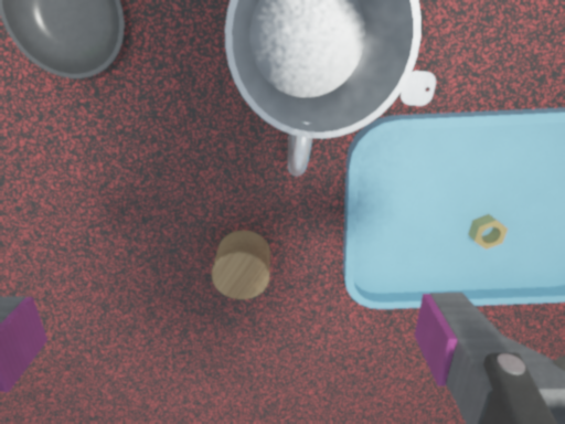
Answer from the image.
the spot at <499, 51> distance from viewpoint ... 0.279 metres
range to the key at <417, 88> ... 0.287 metres
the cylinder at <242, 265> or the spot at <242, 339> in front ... the cylinder at <242, 265>
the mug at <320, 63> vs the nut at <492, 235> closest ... the mug
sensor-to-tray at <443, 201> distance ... 0.329 metres
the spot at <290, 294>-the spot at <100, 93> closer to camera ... the spot at <100, 93>
